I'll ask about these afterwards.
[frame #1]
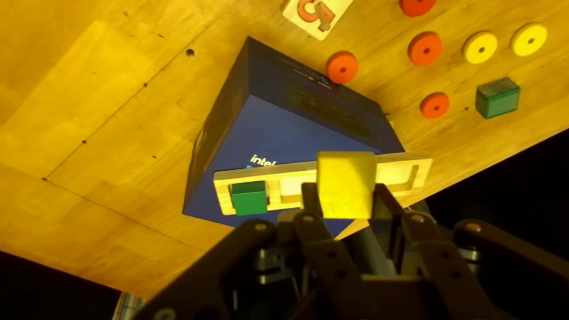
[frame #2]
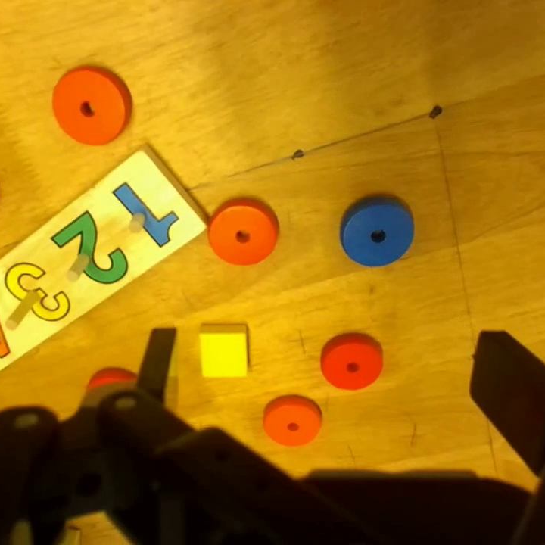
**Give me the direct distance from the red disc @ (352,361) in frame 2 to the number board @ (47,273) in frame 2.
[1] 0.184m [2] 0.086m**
1

